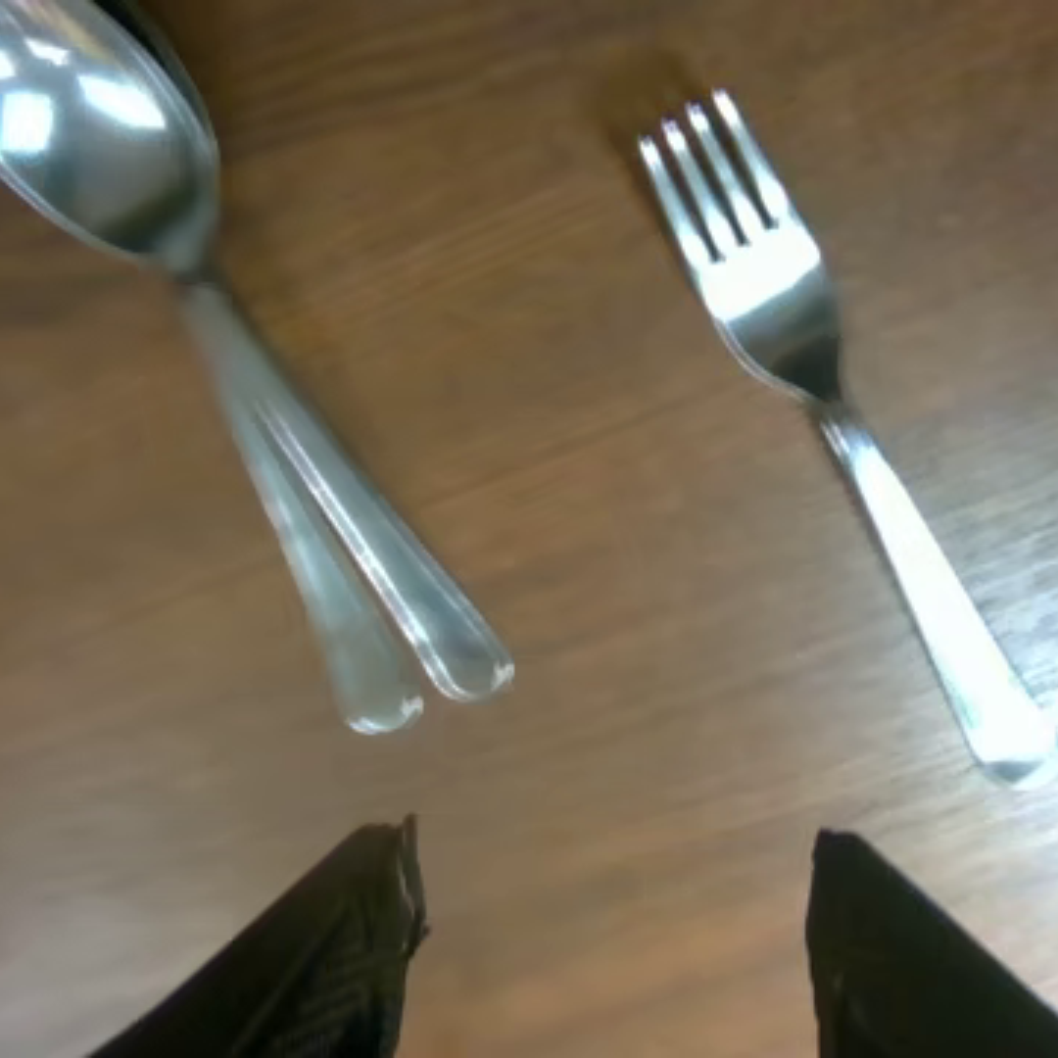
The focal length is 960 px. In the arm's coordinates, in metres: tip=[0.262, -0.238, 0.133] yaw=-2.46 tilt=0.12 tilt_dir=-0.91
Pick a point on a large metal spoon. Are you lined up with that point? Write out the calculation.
Large metal spoon: at (69, 107)
Where the gripper would land: (601, 486)
Offset right in the picture ~ -0.108 m
Offset up in the picture ~ 0.084 m
Picture right, in the arm's axes = (cos(yaw), sin(yaw)) = (cos(-2.46), sin(-2.46)) = (-0.777, -0.630)
Picture up, in the arm's axes = (-sin(yaw), cos(yaw)) = (0.630, -0.777)
Move = offset right * picture right + offset up * picture up = -0.108 * (-0.777, -0.630) + 0.084 * (0.630, -0.777) = (0.137, 0.003) m
Target = tip + move = (0.262, -0.238) + (0.137, 0.003) = (0.399, -0.235) m
Length of the move = sqrt(0.137**2 + 0.003**2) = 0.137 m
Lined up (within 0.02 m)? 0.137 >= 0.02, so no
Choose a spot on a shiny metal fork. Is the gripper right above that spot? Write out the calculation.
Shiny metal fork: at (742, 236)
Where the gripper would land: (601, 486)
Offset right in the picture ~ 0.031 m
Offset up in the picture ~ 0.059 m
Picture right, in the arm's axes = (cos(yaw), sin(yaw)) = (cos(-2.46), sin(-2.46)) = (-0.777, -0.630)
Picture up, in the arm's axes = (-sin(yaw), cos(yaw)) = (0.630, -0.777)
Move = offset right * picture right + offset up * picture up = 0.031 * (-0.777, -0.630) + 0.059 * (0.630, -0.777) = (0.013, -0.065) m
Target = tip + move = (0.262, -0.238) + (0.013, -0.065) = (0.275, -0.303) m
Length of the move = sqrt(0.013**2 + (-0.065)**2) = 0.066 m
Lined up (within 0.02 m)? 0.066 >= 0.02, so no
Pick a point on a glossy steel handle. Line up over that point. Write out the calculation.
Glossy steel handle: at (1009, 733)
Where the gripper would land: (601, 486)
Offset right in the picture ~ 0.108 m
Offset up in the picture ~ -0.067 m
Picture right, in the arm's axes = (cos(yaw), sin(yaw)) = (cos(-2.46), sin(-2.46)) = (-0.777, -0.630)
Picture up, in the arm's axes = (-sin(yaw), cos(yaw)) = (0.630, -0.777)
Move = offset right * picture right + offset up * picture up = 0.108 * (-0.777, -0.630) + (-0.067) * (0.630, -0.777) = (-0.126, -0.016) m
Target = tip + move = (0.262, -0.238) + (-0.126, -0.016) = (0.136, -0.254) m
Length of the move = sqrt((-0.126)**2 + (-0.016)**2) = 0.127 m
Already lined up (within 0.02 m)? 0.127 >= 0.02, so no
